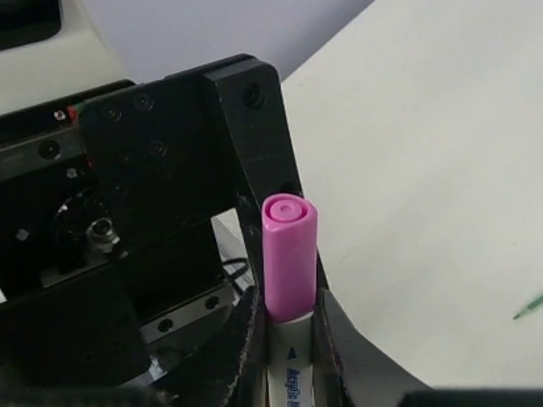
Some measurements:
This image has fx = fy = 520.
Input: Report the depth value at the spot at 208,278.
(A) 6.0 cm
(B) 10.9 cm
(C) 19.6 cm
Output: (C)
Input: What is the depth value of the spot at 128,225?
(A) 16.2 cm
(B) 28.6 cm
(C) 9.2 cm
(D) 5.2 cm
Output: (A)
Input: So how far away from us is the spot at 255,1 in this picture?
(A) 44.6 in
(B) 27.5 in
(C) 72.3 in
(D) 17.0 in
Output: (B)
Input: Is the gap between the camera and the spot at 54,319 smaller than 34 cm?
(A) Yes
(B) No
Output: (A)
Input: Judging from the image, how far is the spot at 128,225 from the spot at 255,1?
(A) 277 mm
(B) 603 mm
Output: (B)
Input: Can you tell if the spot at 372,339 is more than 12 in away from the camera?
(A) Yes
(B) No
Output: (A)
